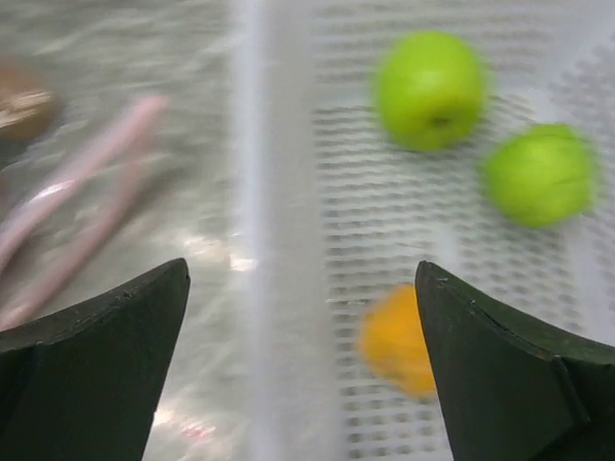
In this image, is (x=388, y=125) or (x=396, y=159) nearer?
(x=388, y=125)

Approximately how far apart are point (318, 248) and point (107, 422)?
22.2cm

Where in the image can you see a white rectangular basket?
(275,233)

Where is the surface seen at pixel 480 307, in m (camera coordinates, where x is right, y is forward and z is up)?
(0.042, 0.100, -0.019)

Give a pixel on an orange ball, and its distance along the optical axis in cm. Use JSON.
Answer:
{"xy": [397, 339], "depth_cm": 25.8}

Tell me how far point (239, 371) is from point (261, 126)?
6.49 inches

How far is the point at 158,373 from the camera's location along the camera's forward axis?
0.126 meters

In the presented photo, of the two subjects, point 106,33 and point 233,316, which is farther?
point 106,33

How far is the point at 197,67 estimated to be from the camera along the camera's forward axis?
35.1 centimetres

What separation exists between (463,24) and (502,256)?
0.171 meters

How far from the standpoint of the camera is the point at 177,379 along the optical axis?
288mm

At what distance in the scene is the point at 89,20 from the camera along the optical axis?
365 millimetres

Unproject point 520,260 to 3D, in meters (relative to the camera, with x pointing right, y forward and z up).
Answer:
(0.156, 0.303, -0.022)

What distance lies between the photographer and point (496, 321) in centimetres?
9.0

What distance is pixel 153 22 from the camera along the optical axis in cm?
36.3

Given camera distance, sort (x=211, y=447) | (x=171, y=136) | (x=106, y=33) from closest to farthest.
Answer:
(x=211, y=447) < (x=171, y=136) < (x=106, y=33)

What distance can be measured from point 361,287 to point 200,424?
5.59 inches

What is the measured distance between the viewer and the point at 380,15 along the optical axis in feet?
0.921

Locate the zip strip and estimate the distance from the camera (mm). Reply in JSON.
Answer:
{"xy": [99, 153], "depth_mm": 315}

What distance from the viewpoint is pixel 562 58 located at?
315 mm
